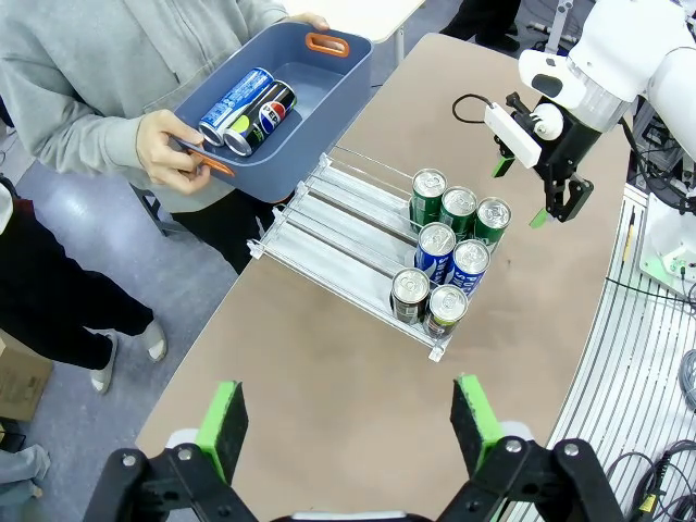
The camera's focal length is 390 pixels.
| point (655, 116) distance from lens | 148.1 cm |
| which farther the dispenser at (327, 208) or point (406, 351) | The dispenser at (327, 208) |
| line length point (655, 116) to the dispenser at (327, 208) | 191.9 cm |
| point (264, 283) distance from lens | 67.8 cm |
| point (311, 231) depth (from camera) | 70.3 cm |
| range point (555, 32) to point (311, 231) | 154.8 cm |
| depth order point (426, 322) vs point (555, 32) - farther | Point (555, 32) |
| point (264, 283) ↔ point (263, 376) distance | 16.4 cm |
